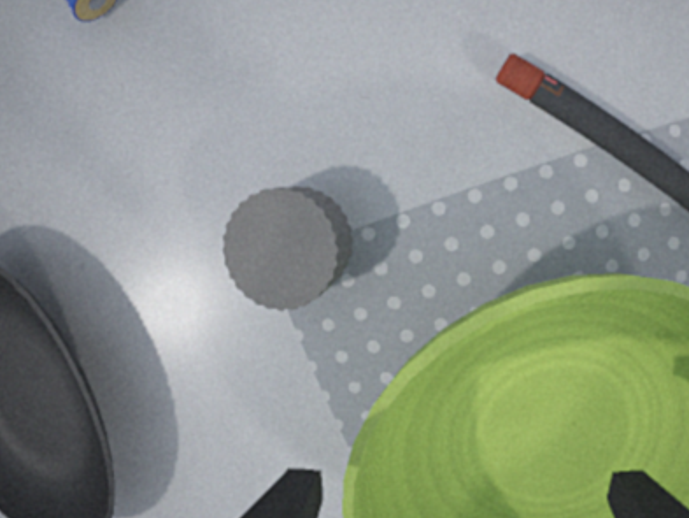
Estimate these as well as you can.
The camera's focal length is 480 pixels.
the pen seen at x=637, y=157/the surface at x=435, y=250 closer to camera: the pen seen at x=637, y=157
deeper of the surface at x=277, y=401 and the cap seen at x=286, y=246: the surface at x=277, y=401
the surface at x=107, y=420 farther than the surface at x=535, y=55 by: 6.0 cm
range to the surface at x=537, y=329: 13.7 cm
depth to the bowl seen at x=542, y=446: 15.0 cm
the surface at x=421, y=487 distance to camera: 14.8 cm
spatial distance the pen seen at x=637, y=157 to the bowl seen at x=542, y=446: 10.3 cm
